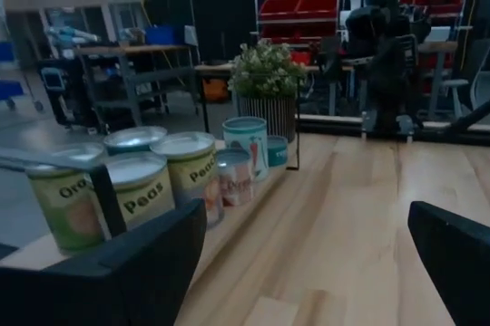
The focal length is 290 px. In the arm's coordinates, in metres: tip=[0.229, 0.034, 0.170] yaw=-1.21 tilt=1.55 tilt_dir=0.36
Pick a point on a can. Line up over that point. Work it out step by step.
Can: pixel (188, 148)
Going straight down, the gripper lands: below the image
Error right in the image: about -0.116 m
Error up in the image: about 0.199 m
Image right, in the arm's axes = (cos(yaw), sin(yaw)) = (cos(-1.21), sin(-1.21)) = (0.353, -0.936)
Image up, in the arm's axes = (-sin(yaw), cos(yaw)) = (0.936, 0.353)
Move = error right * image right + error up * image up = -0.116 * (0.353, -0.936) + 0.199 * (0.936, 0.353) = (0.145, 0.179) m
New position = tip + move = (0.229, 0.034) + (0.145, 0.179) = (0.374, 0.213) m
Length of the move = sqrt(0.145^2 + 0.179^2) = 0.230 m
Already lined up (within 0.02 m)? 0.230 >= 0.02, so no
